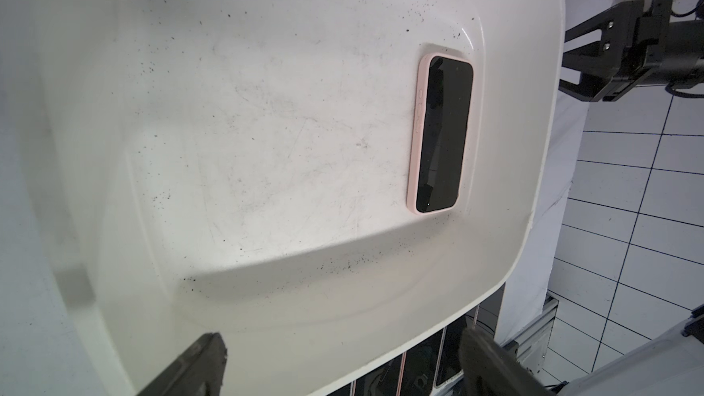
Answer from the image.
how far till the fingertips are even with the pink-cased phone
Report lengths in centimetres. 20.9 cm forward.
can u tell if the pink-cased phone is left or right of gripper Pretty sure it's right.
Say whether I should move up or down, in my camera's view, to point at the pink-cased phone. Head up to aim at the pink-cased phone.
